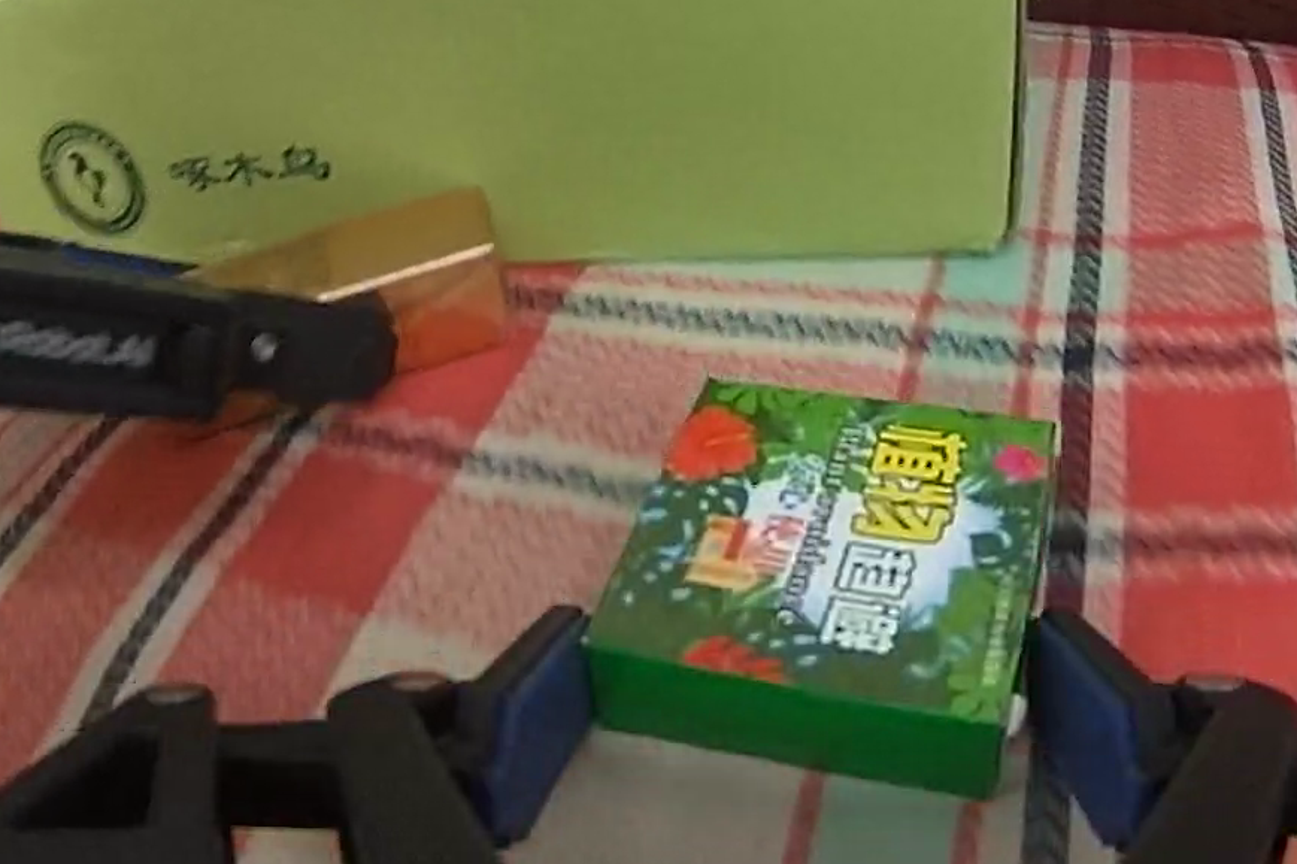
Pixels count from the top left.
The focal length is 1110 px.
Is the small green box at (824, 576) under 0.11 meters across?
Answer:
yes
Imagine the robot picked up the large green box at (693, 64) and placed it at the small green box at (824, 576). Would it have moved the object closer to the camera or farther from the camera?
Answer:
closer
To place the large green box at (693, 64) at the small green box at (824, 576), would a person move it down or up in the picture?
Answer:
down
